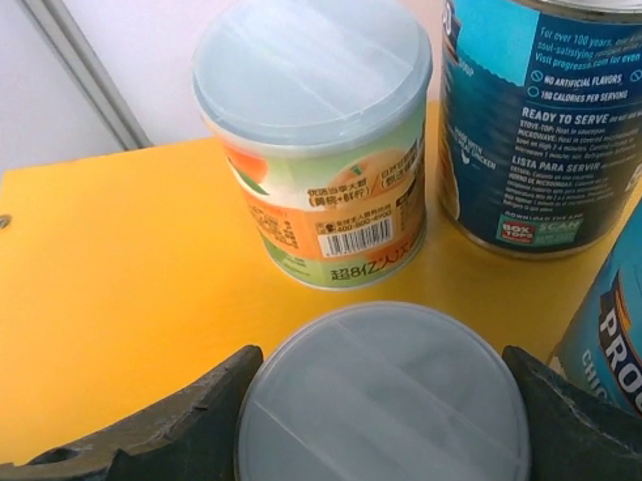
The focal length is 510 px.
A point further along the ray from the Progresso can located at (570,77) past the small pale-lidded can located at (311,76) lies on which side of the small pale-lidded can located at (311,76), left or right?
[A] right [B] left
[B] left
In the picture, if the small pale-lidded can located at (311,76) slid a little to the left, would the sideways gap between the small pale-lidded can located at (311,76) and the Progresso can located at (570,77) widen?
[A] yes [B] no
[A] yes
